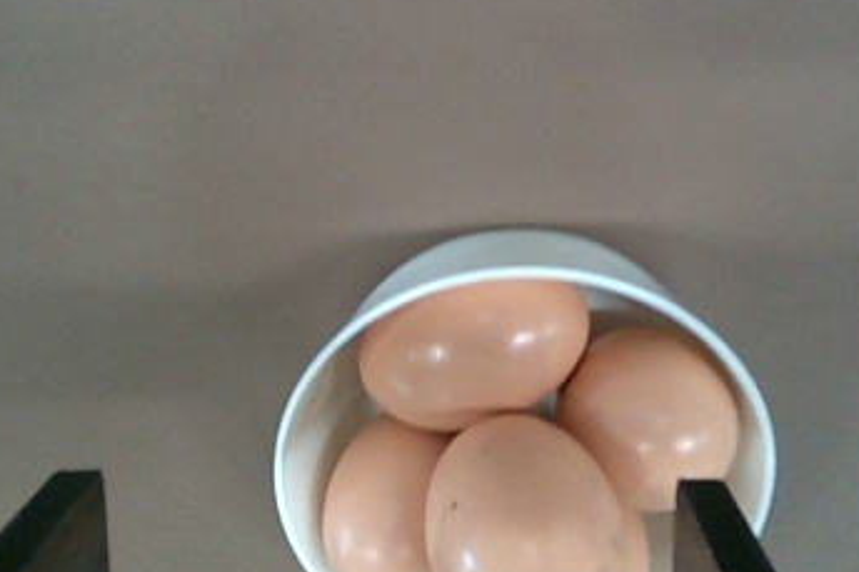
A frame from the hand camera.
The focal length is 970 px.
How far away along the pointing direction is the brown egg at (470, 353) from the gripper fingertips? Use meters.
About 0.059 m
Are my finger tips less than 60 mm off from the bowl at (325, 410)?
Nope
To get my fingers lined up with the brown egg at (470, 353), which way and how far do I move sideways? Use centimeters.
Right 1.3 cm
